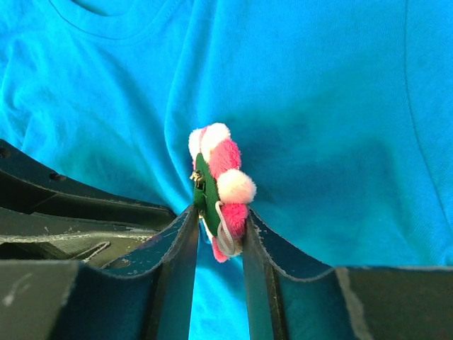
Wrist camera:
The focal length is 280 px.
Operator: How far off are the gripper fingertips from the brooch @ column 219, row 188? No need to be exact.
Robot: Roughly 3 cm.
